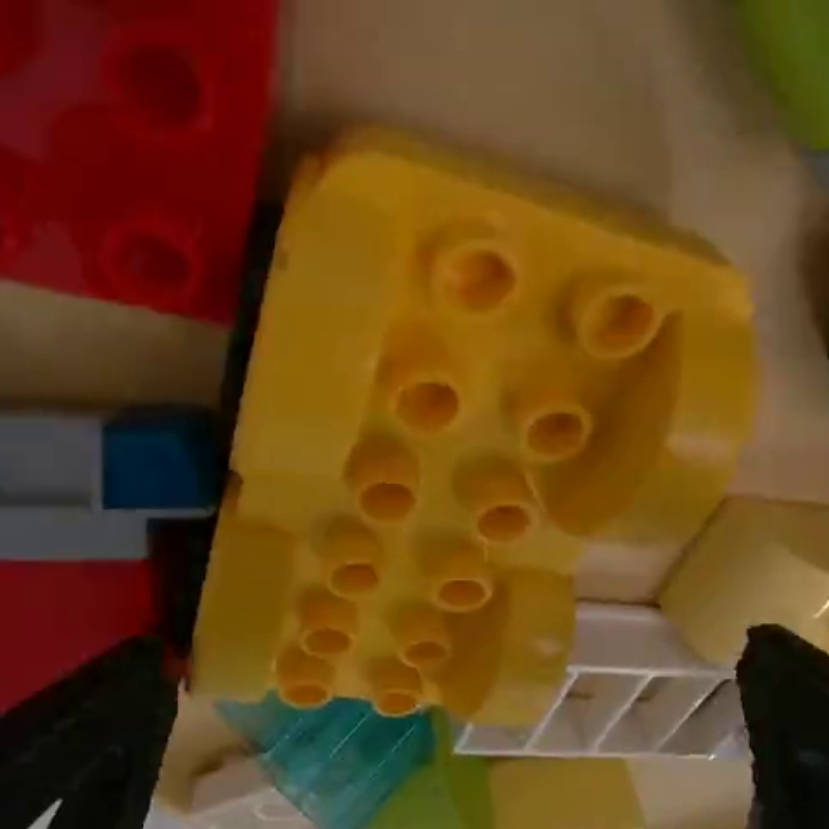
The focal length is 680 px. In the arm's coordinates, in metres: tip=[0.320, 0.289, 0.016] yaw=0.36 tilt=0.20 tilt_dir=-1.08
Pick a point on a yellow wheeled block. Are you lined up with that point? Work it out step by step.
Yellow wheeled block: pixel (499, 379)
Going straight down, the gripper lands at: (456, 614)
Offset right in the picture ~ 0.006 m
Offset up in the picture ~ 0.041 m
Picture right, in the arm's axes = (cos(yaw), sin(yaw)) = (cos(0.36), sin(0.36)) = (0.936, 0.352)
Picture up, in the arm's axes = (-sin(yaw), cos(yaw)) = (-0.352, 0.936)
Move = offset right * picture right + offset up * picture up = 0.006 * (0.936, 0.352) + 0.041 * (-0.352, 0.936) = (-0.009, 0.040) m
Target = tip + move = (0.320, 0.289) + (-0.009, 0.040) = (0.311, 0.329) m
Length of the move = sqrt((-0.009)**2 + 0.040**2) = 0.041 m
Lined up (within 0.02 m)? 0.041 >= 0.02, so no
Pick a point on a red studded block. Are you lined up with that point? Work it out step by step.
Red studded block: pixel (73, 139)
Going straight down, the gripper lands at: (456, 614)
Offset right in the picture ~ -0.034 m
Offset up in the picture ~ 0.069 m
Picture right, in the arm's axes = (cos(yaw), sin(yaw)) = (cos(0.36), sin(0.36)) = (0.936, 0.352)
Picture up, in the arm's axes = (-sin(yaw), cos(yaw)) = (-0.352, 0.936)
Move = offset right * picture right + offset up * picture up = -0.034 * (0.936, 0.352) + 0.069 * (-0.352, 0.936) = (-0.056, 0.053) m
Target = tip + move = (0.320, 0.289) + (-0.056, 0.053) = (0.264, 0.342) m
Length of the move = sqrt((-0.056)**2 + 0.053**2) = 0.077 m
Lined up (within 0.02 m)? 0.077 >= 0.02, so no
